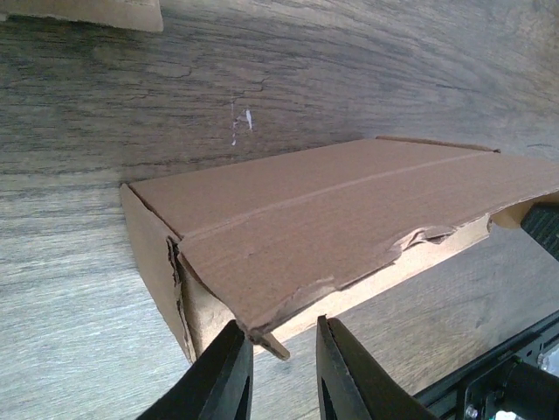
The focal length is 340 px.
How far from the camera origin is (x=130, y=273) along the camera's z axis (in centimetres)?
18.1

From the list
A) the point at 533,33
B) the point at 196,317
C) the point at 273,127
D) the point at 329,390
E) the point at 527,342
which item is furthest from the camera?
the point at 527,342

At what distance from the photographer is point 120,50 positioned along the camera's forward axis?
0.166m

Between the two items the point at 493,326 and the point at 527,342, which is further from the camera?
the point at 527,342

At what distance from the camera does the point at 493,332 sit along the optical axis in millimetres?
422

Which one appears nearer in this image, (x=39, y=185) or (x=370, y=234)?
(x=370, y=234)

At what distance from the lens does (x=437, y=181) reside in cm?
13.6

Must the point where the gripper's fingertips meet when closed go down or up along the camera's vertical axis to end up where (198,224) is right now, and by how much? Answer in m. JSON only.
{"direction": "up", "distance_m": 0.031}

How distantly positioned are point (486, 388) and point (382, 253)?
0.430 metres

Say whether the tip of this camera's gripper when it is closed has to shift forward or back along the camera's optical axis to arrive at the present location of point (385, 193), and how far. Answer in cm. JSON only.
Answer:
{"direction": "forward", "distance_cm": 3.1}

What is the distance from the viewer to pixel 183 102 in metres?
0.185

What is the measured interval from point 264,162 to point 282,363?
5.71 inches

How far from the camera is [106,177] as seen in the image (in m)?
0.169

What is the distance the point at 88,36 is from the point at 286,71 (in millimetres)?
111

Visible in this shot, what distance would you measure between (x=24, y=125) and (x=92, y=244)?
0.200ft

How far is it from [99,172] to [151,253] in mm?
63

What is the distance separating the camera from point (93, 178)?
0.547 feet

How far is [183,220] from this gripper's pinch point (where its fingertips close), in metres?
0.050

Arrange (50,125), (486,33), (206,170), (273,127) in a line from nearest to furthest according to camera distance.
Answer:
(50,125)
(206,170)
(273,127)
(486,33)

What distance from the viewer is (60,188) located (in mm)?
160

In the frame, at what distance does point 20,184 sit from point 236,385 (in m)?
0.143

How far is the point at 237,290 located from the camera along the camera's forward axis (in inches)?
3.05

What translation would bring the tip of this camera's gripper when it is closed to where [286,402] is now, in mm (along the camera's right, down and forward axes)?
(2, 106, 158)

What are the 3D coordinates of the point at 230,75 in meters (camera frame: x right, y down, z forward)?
(-0.031, -0.079, 0.198)

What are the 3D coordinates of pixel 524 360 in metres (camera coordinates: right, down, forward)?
(0.319, 0.194, 0.447)

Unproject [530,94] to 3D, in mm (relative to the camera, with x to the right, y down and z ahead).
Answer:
(289, -138, 395)
